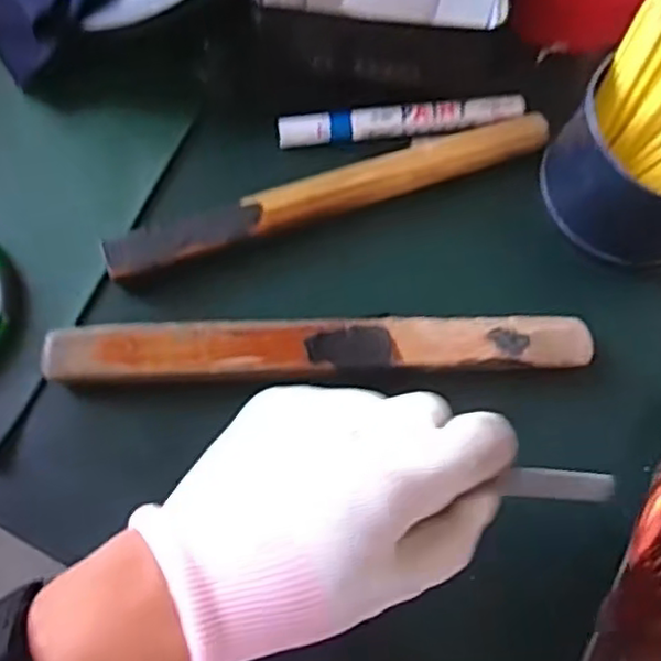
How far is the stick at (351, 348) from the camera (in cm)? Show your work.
Endpoints: (41, 355), (593, 344)
Physical size ≈ 28.4 cm
Apparent size = √((593 − 41)² + (355 − 344)²) = 552 px
Focal length ≈ 740 px
Depth = focal length × physical size / apparent size = 740 × 28.4 / 552 = 38.1 cm
